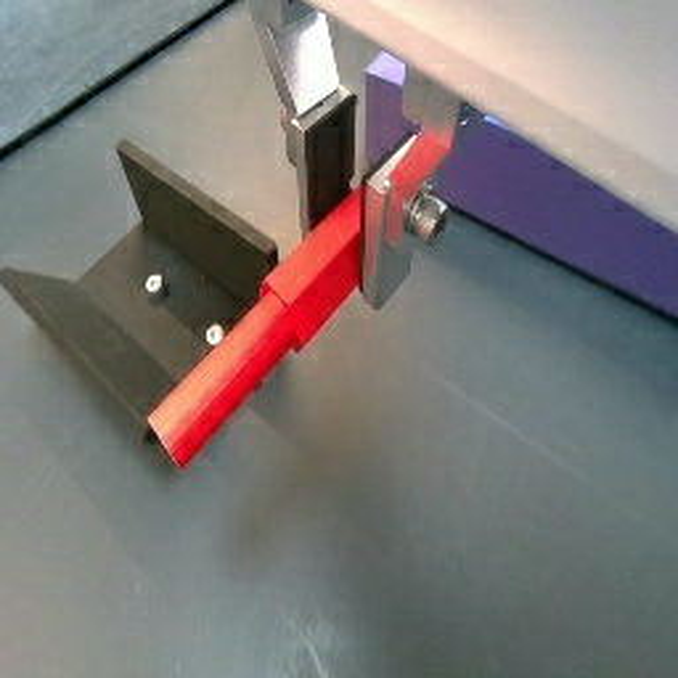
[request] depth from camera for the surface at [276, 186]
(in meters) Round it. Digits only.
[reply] 0.29
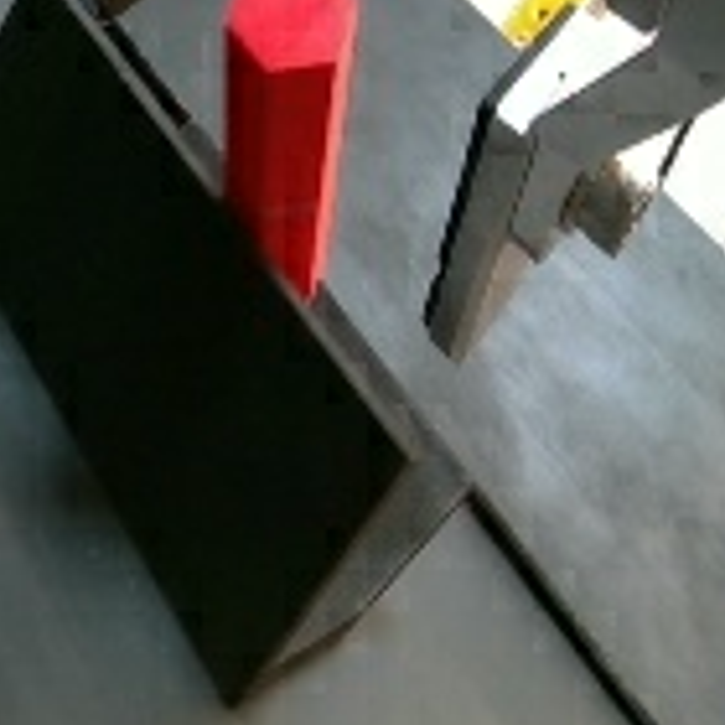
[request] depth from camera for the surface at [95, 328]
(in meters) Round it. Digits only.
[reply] 0.16
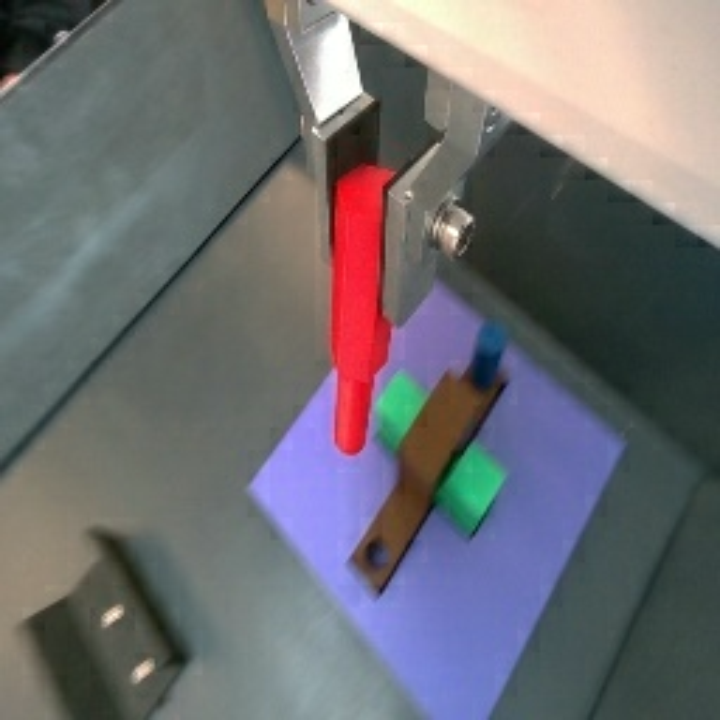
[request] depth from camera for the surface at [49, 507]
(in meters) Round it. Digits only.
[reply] 0.46
